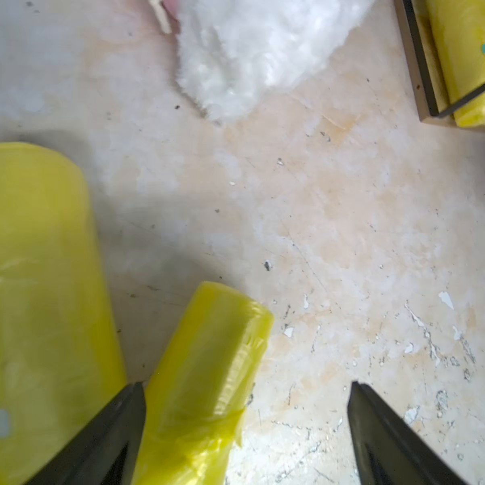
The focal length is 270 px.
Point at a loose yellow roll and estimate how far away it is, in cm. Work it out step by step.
Pixel: (204, 361)
Opposite edges: (151, 377), (246, 404)
Size in pixels = sqrt((246 - 151)^2 + (404 - 377)^2) = 99 px
Physical size: about 4.8 cm
Distance = focal length * physical size / size in pixels = 270 * 4.8 / 99 = 13.1 cm
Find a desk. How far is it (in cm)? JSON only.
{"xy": [380, 251], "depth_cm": 23.5}
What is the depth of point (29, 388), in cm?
10.6
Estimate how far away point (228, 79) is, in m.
0.176
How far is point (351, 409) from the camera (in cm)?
10.0
